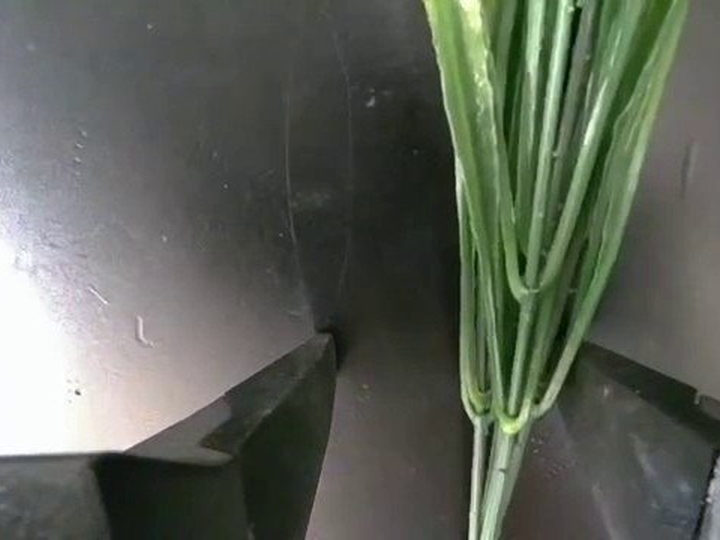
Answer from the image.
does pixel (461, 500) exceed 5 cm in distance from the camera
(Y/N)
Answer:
Y.
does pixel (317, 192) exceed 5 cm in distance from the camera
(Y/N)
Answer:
Y.
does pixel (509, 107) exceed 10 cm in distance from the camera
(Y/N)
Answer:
N.
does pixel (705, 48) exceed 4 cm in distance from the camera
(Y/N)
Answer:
Y.
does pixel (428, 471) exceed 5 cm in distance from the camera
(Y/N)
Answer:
Y.
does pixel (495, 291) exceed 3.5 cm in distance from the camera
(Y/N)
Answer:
Y.
